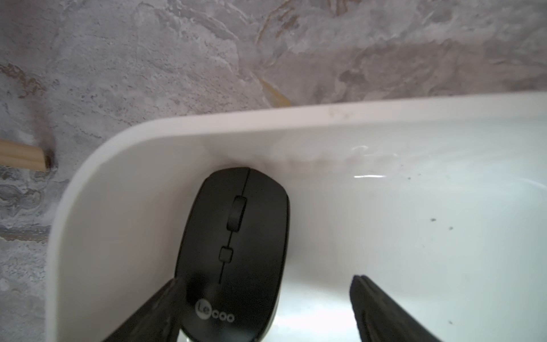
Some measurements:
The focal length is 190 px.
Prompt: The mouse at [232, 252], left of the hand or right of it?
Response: The answer is left.

